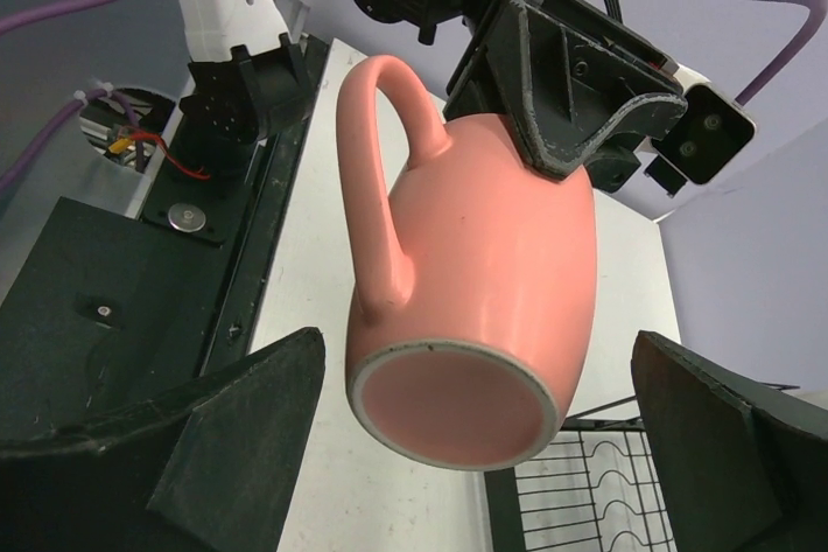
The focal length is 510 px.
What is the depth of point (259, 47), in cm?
39.7
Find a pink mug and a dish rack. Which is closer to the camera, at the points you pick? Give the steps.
Pink mug: pixel (475, 245), depth ≈ 13.3 cm
Dish rack: pixel (575, 504), depth ≈ 60.6 cm
Comparison: 13.3 < 60.6
Closer: pink mug
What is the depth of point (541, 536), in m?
0.557
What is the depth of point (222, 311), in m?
0.452
